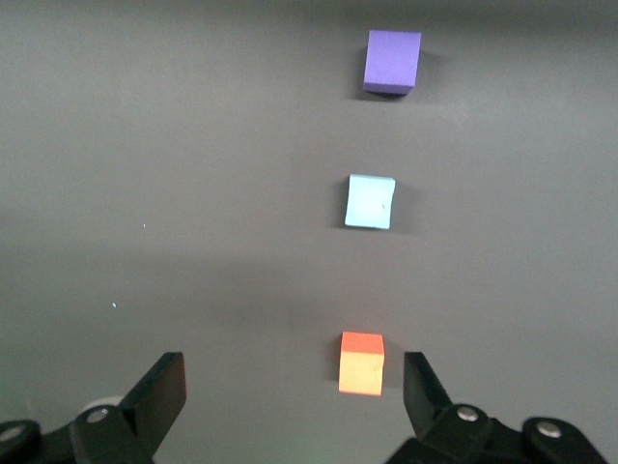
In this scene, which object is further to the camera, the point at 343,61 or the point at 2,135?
the point at 2,135

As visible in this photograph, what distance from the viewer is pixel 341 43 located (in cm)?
49.9

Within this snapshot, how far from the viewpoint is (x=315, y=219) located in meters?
0.551

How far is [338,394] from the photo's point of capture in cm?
60.1

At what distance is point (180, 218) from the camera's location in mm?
577

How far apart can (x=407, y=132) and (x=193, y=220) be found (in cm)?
34.0

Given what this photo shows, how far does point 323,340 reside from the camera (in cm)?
58.6

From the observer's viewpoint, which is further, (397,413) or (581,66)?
(397,413)

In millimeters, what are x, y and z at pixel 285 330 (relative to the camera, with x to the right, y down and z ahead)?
(-41, 153, 591)

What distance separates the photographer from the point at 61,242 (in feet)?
2.006

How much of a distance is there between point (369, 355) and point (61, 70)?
0.615 meters

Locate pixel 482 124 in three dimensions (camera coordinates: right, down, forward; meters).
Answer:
(0.228, -0.146, 0.497)

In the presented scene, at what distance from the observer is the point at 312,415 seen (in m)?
0.614

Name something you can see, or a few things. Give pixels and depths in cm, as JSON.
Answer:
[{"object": "orange block", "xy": [361, 363], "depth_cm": 51.8}, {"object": "blue block", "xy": [371, 202], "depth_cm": 50.2}, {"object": "purple block", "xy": [392, 60], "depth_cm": 44.1}]

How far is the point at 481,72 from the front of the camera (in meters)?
0.484

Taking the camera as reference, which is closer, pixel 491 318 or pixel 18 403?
pixel 491 318

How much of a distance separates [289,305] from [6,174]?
0.505 meters

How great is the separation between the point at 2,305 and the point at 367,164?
2.203 feet
